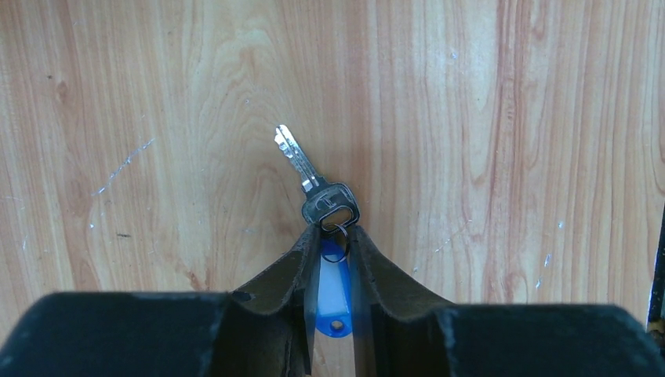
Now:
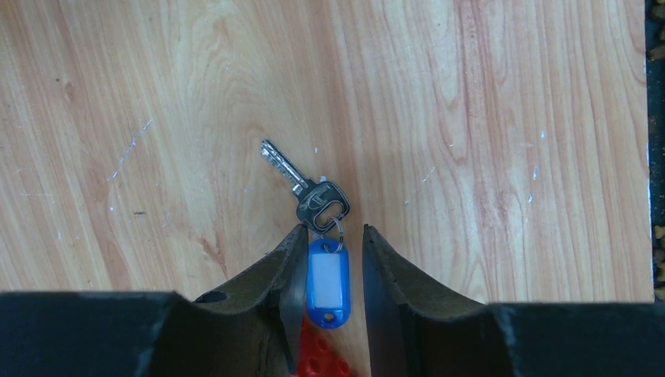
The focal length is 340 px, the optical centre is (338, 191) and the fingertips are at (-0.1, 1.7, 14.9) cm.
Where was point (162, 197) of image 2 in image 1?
[153, 223]
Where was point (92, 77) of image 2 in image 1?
[92, 82]
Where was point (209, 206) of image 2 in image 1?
[204, 241]
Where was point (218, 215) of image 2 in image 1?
[212, 252]
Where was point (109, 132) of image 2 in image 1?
[102, 144]
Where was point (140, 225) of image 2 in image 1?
[122, 248]
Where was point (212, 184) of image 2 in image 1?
[211, 218]
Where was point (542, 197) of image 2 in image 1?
[549, 285]
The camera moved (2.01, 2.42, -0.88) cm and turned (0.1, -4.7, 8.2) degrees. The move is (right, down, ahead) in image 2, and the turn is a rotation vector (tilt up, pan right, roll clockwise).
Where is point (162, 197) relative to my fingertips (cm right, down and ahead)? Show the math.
In image 1: (153, 223)
Lens distortion: small
With the camera's turn undone = (153, 223) rotated by (-0.1, 4.7, -8.2) degrees = (194, 245)
Shift in y = 245 - 197 = 48 px
Pixels from centre = 245 - 191 = 54 px
Depth = (focal length · move down - pixels from centre · move ahead) / shift = (340 · 2.42 - 54 · (-0.88)) / 48 = (822.8 - (-47.52)) / 48 = 870.32 / 48 = 18.1 cm
Right of the camera = (x - centre x) · depth / focal length = (162 - 338) · 18.1 / 340 = -9.4 cm
Down from the camera = (y - centre y) · depth / focal length = (197 - 191) · 18.1 / 340 = 0.3 cm
Offset = (right, down, depth) - fingertips = (-9.4, 0.3, 18.1) - (-0.1, 1.7, 14.9) = (-9.3, -1.4, 3.2) cm
Is that point where the fingertips would close? no
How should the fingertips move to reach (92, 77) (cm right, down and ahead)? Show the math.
In image 1: (92, 82)
Lens distortion: small
With the camera's turn undone = (92, 82) rotated by (-0.1, 4.7, -8.2) degrees = (120, 121)
Shift in y = 121 - 77 = 44 px
Pixels from centre = 121 - 191 = -70 px
Depth = (focal length · move down - pixels from centre · move ahead) / shift = (340 · 2.42 - (-70) · (-0.88)) / 44 = (822.8 - 61.6) / 44 = 761.2 / 44 = 17.3 cm
Right of the camera ≈ -12.7 cm
Down from the camera ≈ -5.9 cm
Offset = (right, down, depth) - fingertips = (-12.7, -5.9, 17.3) - (-0.1, 1.7, 14.9) = (-12.6, -7.6, 2.4) cm
Is that point where the fingertips would close? no
